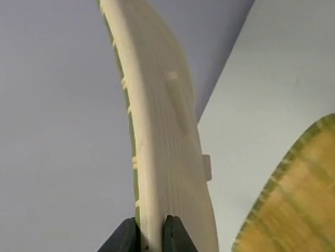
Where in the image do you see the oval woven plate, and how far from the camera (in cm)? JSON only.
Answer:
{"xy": [334, 202], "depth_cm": 43.1}

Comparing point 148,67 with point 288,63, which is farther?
point 288,63

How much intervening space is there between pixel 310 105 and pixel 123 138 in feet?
0.990

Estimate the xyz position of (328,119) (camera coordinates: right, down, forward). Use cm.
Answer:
(17.0, -0.7, 45.3)

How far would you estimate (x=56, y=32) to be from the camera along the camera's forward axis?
2.039 feet

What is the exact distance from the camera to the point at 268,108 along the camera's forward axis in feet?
1.941

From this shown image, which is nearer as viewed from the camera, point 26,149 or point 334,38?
point 334,38

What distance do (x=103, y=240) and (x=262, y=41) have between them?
1.355ft

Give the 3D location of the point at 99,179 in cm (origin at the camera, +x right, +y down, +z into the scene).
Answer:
(-11.1, 8.8, 69.2)

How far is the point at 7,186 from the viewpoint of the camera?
0.632 metres

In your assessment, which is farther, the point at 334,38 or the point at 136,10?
the point at 334,38

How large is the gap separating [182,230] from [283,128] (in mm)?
447

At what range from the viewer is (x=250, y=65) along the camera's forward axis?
2.204 ft

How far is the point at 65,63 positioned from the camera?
635 mm

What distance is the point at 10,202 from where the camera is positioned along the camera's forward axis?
638mm

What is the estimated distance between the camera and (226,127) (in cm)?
65.5

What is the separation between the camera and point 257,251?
1.552 feet

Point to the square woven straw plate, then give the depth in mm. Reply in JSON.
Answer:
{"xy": [156, 104], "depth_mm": 146}

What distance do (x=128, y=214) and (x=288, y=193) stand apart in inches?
13.17
